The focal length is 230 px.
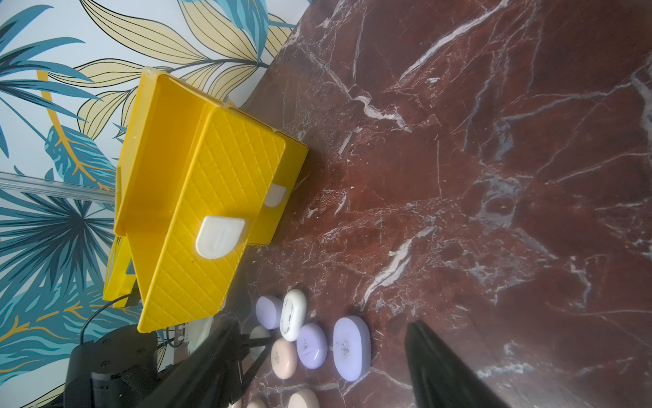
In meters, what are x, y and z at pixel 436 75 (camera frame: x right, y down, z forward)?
(0.137, -0.136, 0.268)

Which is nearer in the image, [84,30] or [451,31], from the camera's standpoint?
[451,31]

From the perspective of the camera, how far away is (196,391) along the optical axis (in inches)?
2.60

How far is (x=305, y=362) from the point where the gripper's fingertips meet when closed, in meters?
0.259

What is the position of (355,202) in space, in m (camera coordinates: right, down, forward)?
(0.049, 0.002, 0.317)

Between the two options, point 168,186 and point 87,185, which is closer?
point 168,186

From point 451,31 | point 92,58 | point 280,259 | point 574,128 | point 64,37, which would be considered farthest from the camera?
point 92,58

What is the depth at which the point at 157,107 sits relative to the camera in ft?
0.863

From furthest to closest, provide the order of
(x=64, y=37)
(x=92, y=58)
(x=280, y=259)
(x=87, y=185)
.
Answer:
(x=87, y=185) > (x=92, y=58) > (x=64, y=37) > (x=280, y=259)

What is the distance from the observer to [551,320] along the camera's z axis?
0.567 feet

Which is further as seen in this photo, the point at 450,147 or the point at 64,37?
the point at 64,37

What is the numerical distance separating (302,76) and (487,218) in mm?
396

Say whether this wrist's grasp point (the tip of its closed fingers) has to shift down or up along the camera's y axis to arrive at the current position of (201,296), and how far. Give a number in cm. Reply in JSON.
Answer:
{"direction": "down", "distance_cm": 3.2}

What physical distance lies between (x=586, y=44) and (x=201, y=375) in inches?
12.73

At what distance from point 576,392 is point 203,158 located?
303 millimetres

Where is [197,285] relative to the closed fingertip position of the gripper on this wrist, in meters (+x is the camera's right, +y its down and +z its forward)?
(-0.110, 0.020, 0.109)

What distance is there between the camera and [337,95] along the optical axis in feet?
1.245

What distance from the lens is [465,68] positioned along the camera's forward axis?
246 millimetres

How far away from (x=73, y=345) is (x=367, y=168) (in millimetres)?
862

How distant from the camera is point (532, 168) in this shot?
0.639 feet

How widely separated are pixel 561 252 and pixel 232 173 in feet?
0.856

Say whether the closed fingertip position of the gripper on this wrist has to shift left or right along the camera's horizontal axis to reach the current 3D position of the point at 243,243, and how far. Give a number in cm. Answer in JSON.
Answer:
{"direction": "left", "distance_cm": 7.3}

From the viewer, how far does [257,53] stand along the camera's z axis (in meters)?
0.573

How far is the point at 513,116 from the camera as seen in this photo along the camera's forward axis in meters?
0.210

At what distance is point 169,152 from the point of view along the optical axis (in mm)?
293

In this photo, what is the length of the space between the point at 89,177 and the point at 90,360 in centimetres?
76.3

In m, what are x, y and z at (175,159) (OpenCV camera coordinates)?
(-0.190, -0.050, 0.301)
